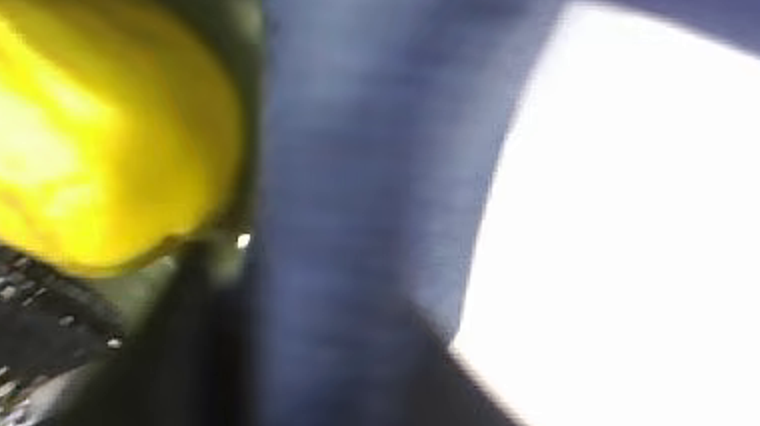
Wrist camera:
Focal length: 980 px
From the fingertips, the distance to the lemon comes to 1.6 in.
